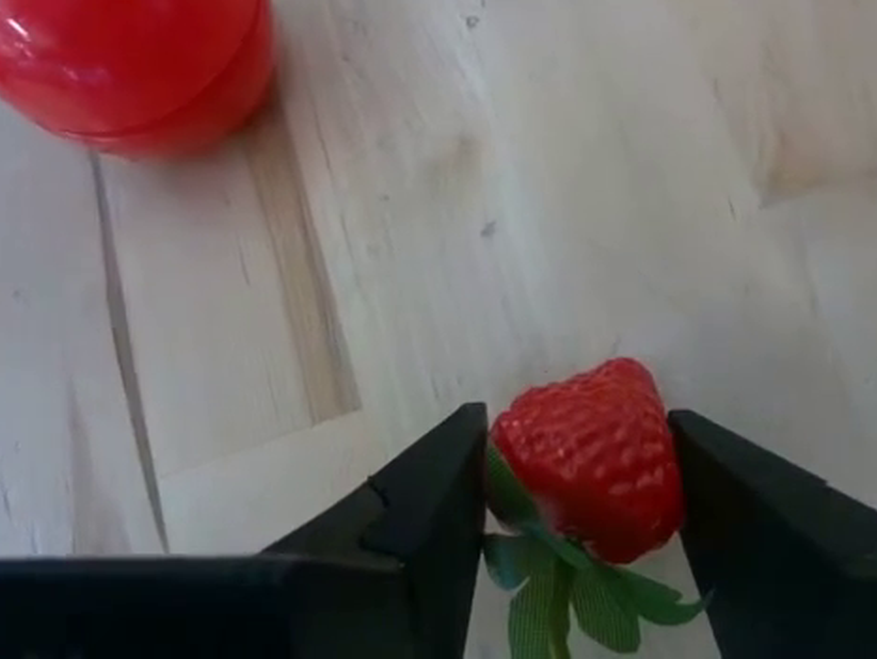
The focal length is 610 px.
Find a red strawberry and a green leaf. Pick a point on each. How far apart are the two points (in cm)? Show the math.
Red strawberry: at (582, 435), depth ≈ 8.5 cm
Green leaf: at (606, 620), depth ≈ 9.0 cm
Difference across the image ≈ 2.9 cm
Depth difference = 9.0 - 8.5 = 0.5 cm
Total distance = sqrt(difference across the image^2 + depth difference^2) = sqrt(2.9^2 + 0.5^2) = 2.9 cm
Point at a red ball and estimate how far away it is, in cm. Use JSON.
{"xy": [130, 63], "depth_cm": 10.0}
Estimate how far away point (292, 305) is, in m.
0.123
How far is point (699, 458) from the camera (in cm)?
8.9
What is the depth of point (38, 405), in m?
0.123
